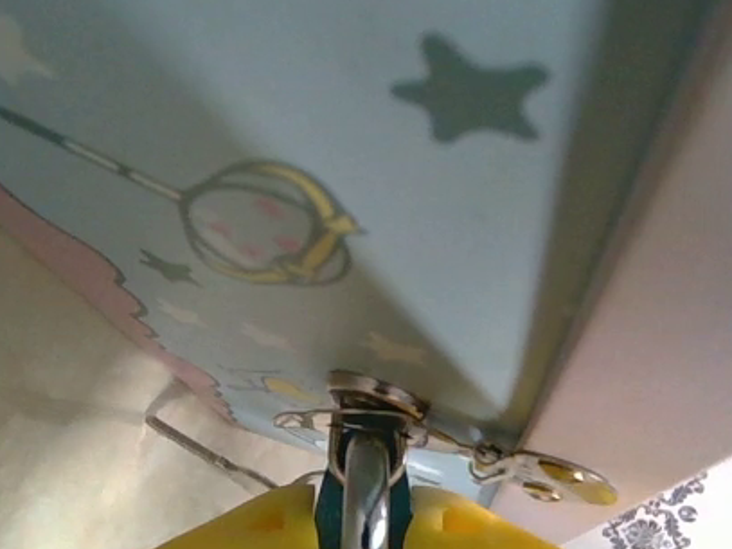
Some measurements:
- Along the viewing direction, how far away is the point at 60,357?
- 9.3 cm
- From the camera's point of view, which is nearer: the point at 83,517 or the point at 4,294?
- The point at 4,294
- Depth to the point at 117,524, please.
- 12.1 cm
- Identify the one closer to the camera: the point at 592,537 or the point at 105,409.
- The point at 105,409
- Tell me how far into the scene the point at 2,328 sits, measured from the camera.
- 8.1 cm
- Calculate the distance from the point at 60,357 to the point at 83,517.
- 3.2 cm
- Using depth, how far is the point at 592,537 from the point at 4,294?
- 63.6 cm
